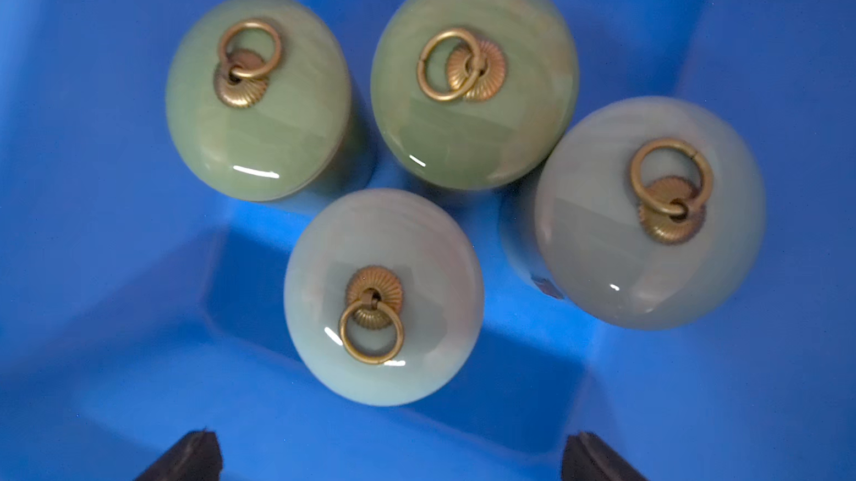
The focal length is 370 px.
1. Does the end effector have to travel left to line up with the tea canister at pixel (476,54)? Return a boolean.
False
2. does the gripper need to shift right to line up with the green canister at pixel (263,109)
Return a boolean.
False
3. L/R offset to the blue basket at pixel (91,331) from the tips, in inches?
Left: 5.9 inches.
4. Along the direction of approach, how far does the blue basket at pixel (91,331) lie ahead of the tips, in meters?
0.078 meters.
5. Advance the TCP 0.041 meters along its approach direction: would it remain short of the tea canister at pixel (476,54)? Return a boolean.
True
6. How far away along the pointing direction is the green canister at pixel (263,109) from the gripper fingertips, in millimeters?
92 millimeters.
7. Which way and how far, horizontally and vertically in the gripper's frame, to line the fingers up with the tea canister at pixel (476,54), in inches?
Right: 1.0 inches and up: 3.4 inches.
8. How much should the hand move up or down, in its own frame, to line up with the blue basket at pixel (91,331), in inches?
Down: 1.0 inches.
